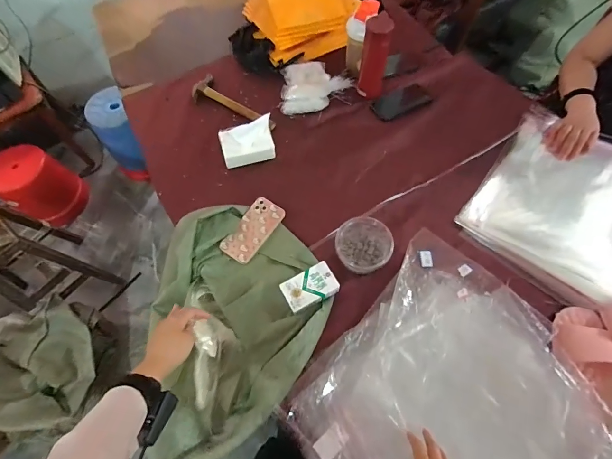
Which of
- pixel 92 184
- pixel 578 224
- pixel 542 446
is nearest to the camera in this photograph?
pixel 542 446

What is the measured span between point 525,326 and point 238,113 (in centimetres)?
83.3

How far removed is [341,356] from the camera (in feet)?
2.07

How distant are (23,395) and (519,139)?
1567mm

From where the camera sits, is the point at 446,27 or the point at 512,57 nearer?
the point at 446,27

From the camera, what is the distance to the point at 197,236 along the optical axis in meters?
0.75

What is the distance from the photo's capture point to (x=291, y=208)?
80.1 centimetres

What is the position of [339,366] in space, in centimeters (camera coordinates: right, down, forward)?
(6.1, 25.0, 62.0)

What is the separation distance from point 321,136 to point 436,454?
0.70 m

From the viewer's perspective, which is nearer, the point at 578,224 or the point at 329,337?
the point at 329,337

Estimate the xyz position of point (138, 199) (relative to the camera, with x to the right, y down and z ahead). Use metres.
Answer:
(-0.758, -0.136, 1.500)

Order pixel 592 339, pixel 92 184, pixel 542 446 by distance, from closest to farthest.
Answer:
pixel 542 446
pixel 592 339
pixel 92 184

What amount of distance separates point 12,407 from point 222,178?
3.041ft

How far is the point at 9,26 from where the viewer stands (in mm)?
1268

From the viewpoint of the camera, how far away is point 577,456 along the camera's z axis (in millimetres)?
535

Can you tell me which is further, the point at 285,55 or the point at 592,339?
the point at 285,55

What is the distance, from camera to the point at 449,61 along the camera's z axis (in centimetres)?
94.9

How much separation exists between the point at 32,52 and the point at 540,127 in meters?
1.82

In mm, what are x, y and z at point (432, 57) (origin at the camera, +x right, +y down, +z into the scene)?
(395, -537, 1045)

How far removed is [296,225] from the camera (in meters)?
0.78

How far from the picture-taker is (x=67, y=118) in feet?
4.93

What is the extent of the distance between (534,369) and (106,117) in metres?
1.62

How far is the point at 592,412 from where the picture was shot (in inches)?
21.49
